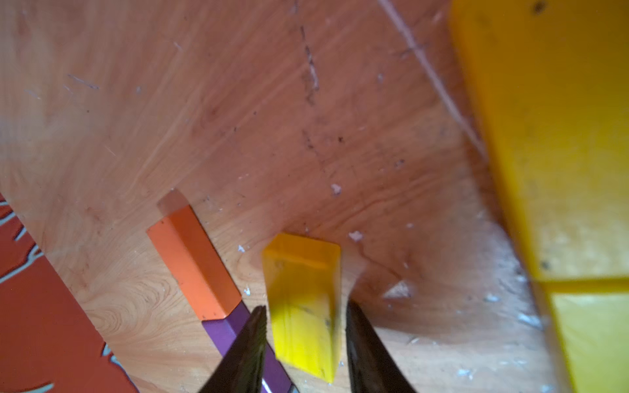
the spot at (335, 286) z distance from camera (cm)	8
the spot at (112, 170) depth from viewpoint (cm)	16
sensor-to-small yellow block @ (303, 299) distance (cm)	8
viewer distance to the spot at (102, 143) (cm)	15
distance from camera to the spot at (505, 165) (cm)	5
the spot at (133, 13) distance from the small yellow block @ (303, 299) (cm)	13
range the spot at (305, 51) to the spot at (112, 170) (cm)	17
depth to the spot at (133, 13) (cm)	10
